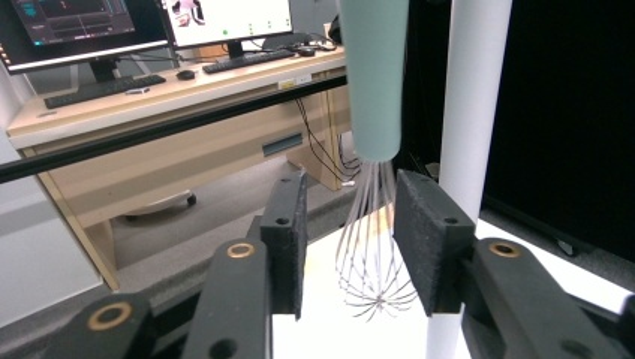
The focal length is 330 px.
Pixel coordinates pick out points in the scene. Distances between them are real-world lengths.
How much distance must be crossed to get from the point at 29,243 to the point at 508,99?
1.735m

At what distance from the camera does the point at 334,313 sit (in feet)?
1.380

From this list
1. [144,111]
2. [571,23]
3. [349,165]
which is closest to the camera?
[571,23]

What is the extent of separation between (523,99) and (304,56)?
91.4cm

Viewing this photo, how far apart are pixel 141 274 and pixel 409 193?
157.3cm

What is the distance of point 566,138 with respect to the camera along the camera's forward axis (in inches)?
40.31

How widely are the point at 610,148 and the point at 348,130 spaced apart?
41.36 inches

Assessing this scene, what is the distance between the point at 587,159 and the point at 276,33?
1347mm

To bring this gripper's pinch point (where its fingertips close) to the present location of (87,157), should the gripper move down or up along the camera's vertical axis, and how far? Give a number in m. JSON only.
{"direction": "up", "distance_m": 0.066}

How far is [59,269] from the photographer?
117.8 centimetres

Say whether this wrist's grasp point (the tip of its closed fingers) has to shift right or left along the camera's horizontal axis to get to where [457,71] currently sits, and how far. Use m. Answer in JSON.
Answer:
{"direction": "right", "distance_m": 0.042}

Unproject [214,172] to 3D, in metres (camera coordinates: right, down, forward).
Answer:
(-0.443, -0.030, 1.398)

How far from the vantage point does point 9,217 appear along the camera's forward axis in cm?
104.6

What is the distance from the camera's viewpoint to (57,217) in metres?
1.114

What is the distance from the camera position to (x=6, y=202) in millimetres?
1029

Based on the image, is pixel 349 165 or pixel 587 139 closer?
pixel 587 139

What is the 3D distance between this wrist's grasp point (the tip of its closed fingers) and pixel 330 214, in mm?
1515

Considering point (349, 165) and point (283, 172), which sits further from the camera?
point (283, 172)

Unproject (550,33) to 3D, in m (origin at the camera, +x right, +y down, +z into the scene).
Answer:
(0.691, -0.435, 0.958)

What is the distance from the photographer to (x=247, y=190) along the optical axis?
188.5 centimetres

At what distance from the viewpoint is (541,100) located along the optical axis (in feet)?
3.449

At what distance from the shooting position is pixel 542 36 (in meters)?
0.976

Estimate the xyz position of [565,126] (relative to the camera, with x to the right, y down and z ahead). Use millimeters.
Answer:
(778, -168, 1013)

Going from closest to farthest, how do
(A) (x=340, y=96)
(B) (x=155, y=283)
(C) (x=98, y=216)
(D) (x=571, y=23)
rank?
(D) (x=571, y=23), (C) (x=98, y=216), (B) (x=155, y=283), (A) (x=340, y=96)

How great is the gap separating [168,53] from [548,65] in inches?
64.70

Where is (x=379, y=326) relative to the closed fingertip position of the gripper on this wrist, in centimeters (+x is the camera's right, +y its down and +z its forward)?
(6.6, 17.2, 28.2)

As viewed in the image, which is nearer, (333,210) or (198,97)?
(198,97)
